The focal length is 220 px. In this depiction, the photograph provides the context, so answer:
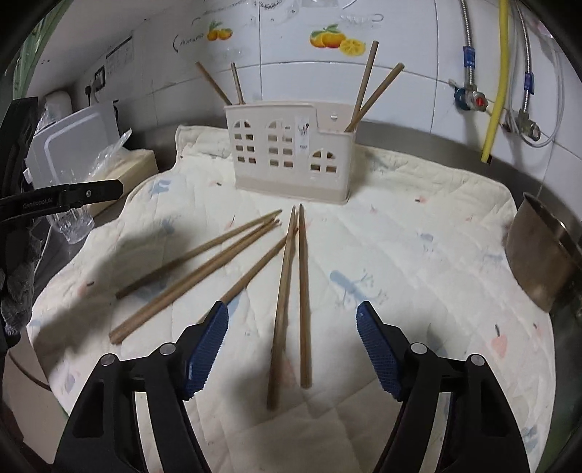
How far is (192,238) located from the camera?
0.871 ft

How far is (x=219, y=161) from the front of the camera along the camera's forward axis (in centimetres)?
43.2

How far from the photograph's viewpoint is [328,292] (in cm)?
19.9

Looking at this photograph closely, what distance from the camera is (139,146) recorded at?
1.654ft

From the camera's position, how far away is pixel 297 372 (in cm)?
14.3

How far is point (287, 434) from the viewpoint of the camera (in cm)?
10.7

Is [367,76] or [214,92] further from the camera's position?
[214,92]

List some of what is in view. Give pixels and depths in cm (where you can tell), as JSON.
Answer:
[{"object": "quilted cloth", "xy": [418, 255], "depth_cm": 23.2}, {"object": "metal pot", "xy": [542, 251]}, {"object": "cream plastic utensil holder", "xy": [291, 151], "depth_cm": 28.7}]

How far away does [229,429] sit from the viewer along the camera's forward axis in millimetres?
108

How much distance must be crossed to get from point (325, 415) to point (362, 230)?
0.701 ft

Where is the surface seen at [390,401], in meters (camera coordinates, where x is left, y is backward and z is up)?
(-0.070, -0.118, -0.108)

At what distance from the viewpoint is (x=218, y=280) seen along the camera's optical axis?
0.213 metres

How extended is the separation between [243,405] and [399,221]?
0.938 ft

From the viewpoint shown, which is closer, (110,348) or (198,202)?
(110,348)

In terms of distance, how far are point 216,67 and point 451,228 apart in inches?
21.24

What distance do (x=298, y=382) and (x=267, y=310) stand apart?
0.069m

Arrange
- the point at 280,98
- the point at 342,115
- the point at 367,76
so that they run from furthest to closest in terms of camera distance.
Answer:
the point at 280,98
the point at 342,115
the point at 367,76

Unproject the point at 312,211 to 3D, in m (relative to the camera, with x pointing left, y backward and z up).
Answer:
(-0.030, -0.305, 0.050)
